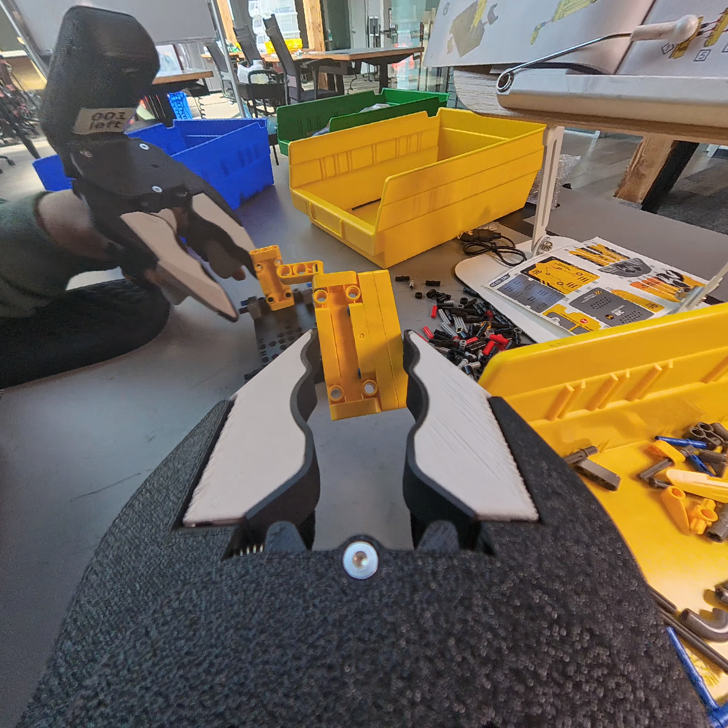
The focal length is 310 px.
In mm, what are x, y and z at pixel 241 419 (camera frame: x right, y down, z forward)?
(-34, 16, 85)

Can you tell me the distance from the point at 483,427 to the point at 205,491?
7.0 cm

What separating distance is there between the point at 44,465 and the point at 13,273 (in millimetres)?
178

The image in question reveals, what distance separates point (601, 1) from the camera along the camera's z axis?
17.0 centimetres

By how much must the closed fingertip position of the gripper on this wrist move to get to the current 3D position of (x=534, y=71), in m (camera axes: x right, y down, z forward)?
(0.111, -0.177, 0.047)

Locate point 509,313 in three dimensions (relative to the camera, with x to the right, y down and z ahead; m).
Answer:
(0.139, -0.048, 0.292)

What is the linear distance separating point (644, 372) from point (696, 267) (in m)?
0.307

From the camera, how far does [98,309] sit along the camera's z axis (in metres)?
0.314

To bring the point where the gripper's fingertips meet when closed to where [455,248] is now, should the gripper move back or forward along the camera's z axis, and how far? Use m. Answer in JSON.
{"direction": "forward", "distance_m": 0.238}

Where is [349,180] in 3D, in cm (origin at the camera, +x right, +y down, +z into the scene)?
(-2.2, -28.3, 47.2)

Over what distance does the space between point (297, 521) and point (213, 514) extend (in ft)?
0.067

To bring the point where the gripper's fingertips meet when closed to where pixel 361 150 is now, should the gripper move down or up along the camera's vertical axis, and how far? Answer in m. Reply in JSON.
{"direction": "up", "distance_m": 0.307}

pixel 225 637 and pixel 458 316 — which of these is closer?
pixel 225 637

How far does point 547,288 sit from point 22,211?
1.537ft

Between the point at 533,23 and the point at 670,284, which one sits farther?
the point at 670,284

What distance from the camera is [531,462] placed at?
2.91 inches

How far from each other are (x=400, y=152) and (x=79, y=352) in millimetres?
510

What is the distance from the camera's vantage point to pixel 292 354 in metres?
0.114

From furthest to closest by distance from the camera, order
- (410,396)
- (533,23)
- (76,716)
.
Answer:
(533,23)
(410,396)
(76,716)

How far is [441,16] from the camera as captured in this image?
0.264m

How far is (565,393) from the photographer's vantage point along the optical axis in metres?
0.142

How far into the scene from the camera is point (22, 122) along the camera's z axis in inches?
160.01

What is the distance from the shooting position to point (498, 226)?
1.379 ft

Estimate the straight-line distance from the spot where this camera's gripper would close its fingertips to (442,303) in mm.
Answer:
183

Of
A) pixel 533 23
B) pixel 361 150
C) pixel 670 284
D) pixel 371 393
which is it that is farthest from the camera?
pixel 361 150

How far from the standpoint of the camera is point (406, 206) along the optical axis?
319mm

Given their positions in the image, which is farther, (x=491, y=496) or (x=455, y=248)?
(x=455, y=248)
